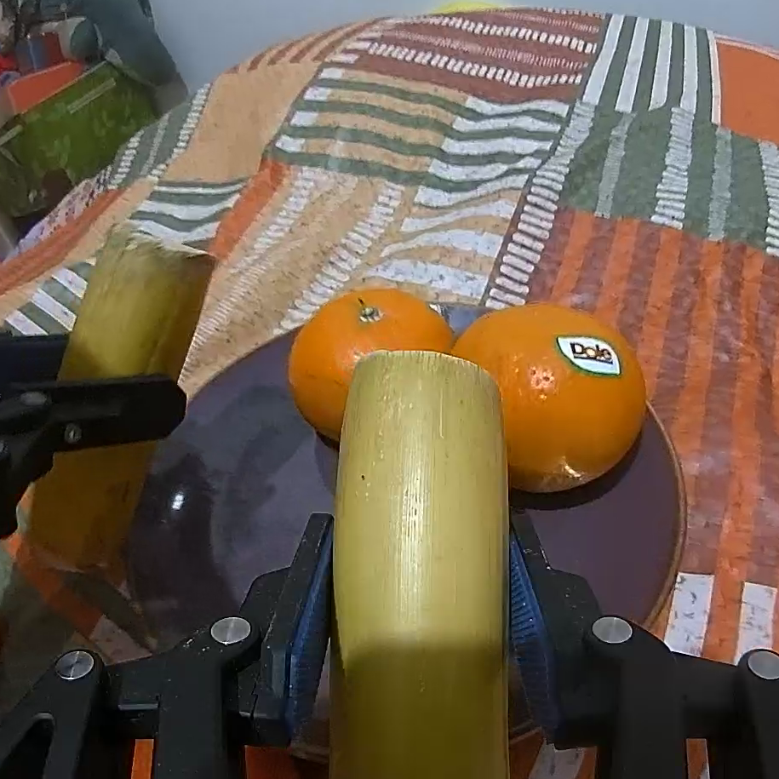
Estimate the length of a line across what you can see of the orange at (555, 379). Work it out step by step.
Actual size ≈ 6.0 cm
Opposite edges: (523, 305), (598, 476)
Size in the image = √((598 - 523)² + (476 - 305)²) = 187 px
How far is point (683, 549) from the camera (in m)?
0.14
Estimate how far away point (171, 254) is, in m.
0.13
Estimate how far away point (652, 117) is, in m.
0.29
